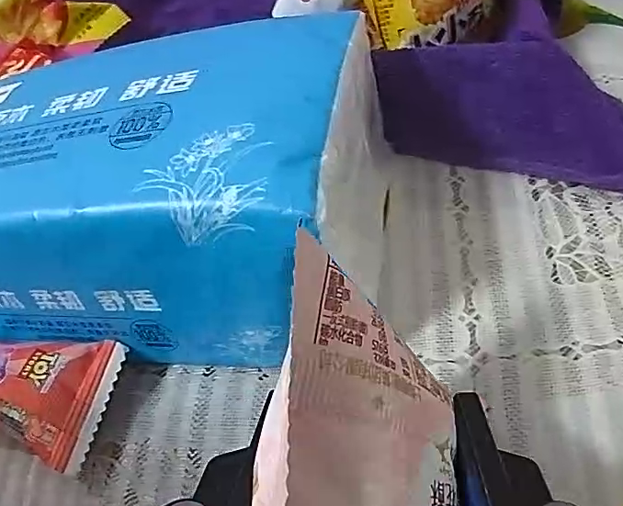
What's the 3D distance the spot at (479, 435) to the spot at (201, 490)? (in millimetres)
49 mm
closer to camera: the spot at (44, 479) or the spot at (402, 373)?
the spot at (402, 373)
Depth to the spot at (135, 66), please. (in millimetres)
155 mm
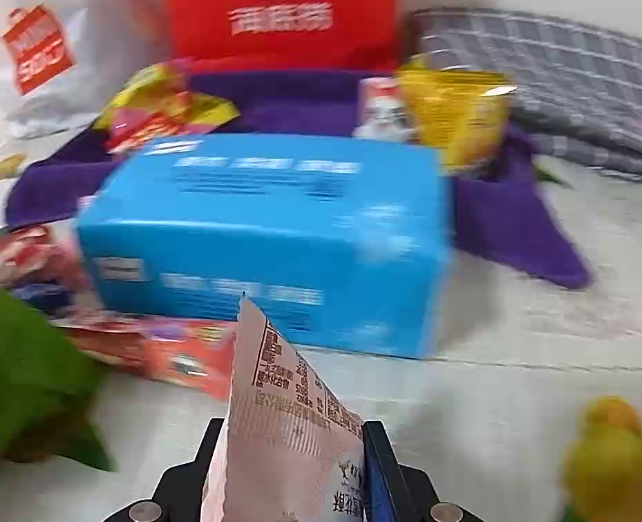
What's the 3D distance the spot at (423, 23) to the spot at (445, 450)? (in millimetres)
438 mm
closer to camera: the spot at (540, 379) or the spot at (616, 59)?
the spot at (540, 379)
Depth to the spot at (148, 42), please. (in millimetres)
402 mm
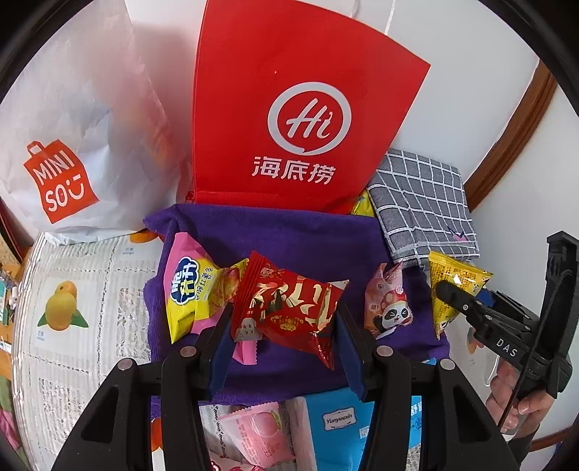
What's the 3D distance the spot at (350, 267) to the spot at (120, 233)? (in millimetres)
309 mm
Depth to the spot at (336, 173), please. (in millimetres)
253 mm
